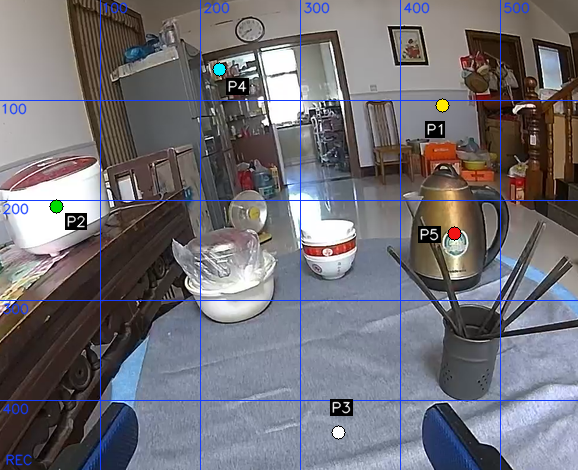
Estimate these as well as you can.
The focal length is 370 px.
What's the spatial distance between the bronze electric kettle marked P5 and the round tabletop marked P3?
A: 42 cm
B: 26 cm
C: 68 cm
A: 42 cm
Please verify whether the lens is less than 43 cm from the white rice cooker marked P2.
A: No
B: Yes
A: No
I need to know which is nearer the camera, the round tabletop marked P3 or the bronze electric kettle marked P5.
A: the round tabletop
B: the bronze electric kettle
A: the round tabletop
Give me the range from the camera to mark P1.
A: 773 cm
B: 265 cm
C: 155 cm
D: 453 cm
D: 453 cm
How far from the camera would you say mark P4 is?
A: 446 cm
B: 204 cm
A: 446 cm
